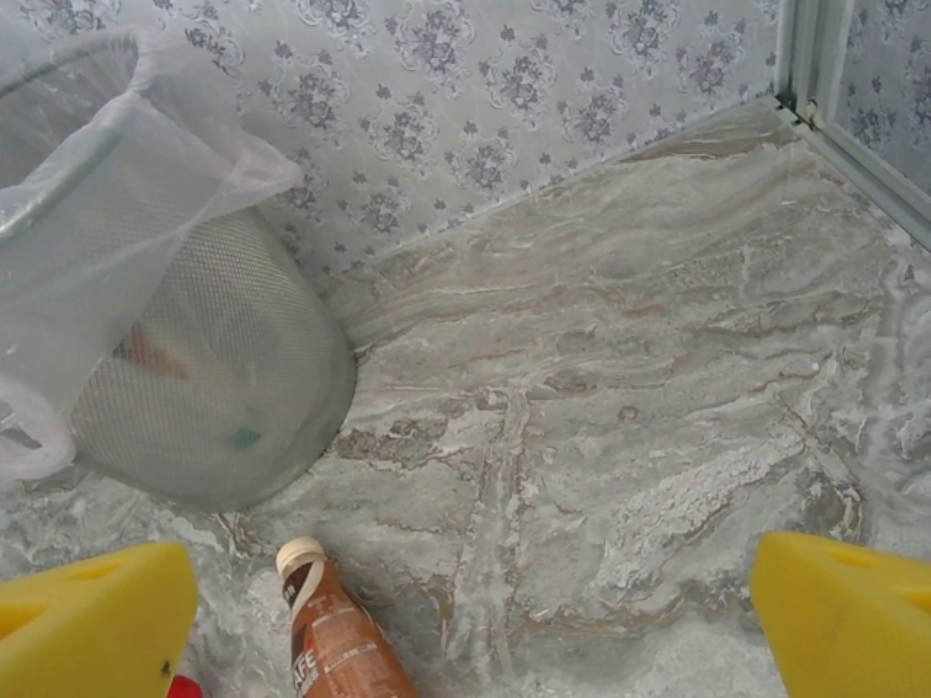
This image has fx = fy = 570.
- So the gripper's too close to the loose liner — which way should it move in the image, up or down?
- Down.
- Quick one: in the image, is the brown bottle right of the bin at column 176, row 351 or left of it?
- Right.
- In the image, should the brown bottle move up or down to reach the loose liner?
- Up.
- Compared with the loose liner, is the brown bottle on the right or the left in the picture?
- Right.
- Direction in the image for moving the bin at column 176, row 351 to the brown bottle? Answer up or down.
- Down.
